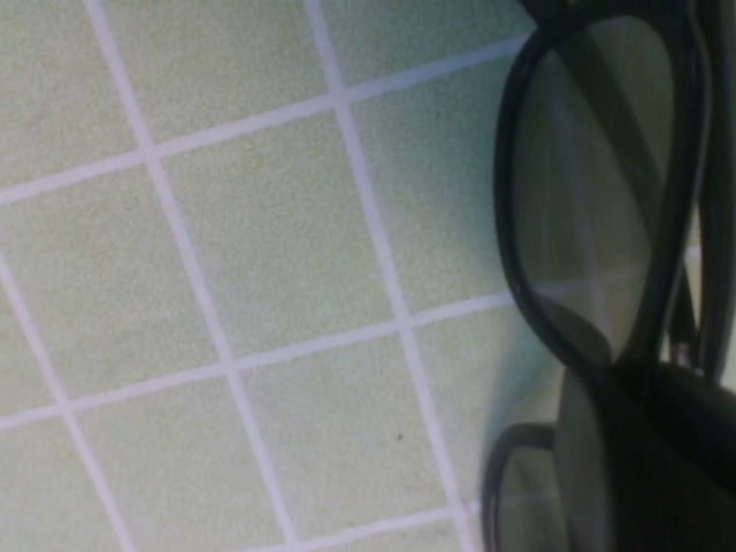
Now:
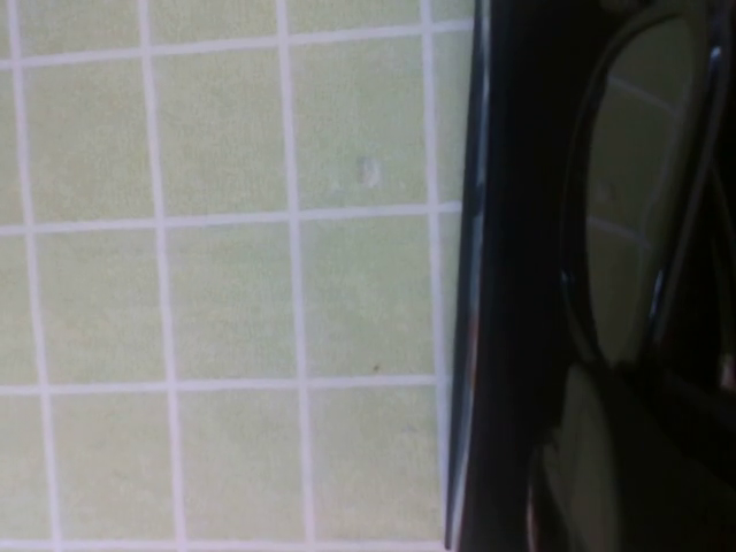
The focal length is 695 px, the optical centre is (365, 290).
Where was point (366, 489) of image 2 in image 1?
out of view
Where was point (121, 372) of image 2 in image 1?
out of view
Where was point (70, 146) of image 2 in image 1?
out of view
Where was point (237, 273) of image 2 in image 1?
out of view
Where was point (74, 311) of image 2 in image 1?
out of view
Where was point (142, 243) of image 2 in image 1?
out of view
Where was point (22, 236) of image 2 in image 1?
out of view
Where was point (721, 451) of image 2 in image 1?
on the gripper
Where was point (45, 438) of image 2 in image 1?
out of view
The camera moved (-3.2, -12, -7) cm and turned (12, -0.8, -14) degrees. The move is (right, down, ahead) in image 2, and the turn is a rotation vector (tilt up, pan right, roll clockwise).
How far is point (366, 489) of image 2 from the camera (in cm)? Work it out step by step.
In image 1: out of view, so can't triangulate
Depth ≈ 21.7 cm
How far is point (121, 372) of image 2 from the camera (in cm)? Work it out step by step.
In image 1: out of view, so can't triangulate
Depth ≈ 22.3 cm
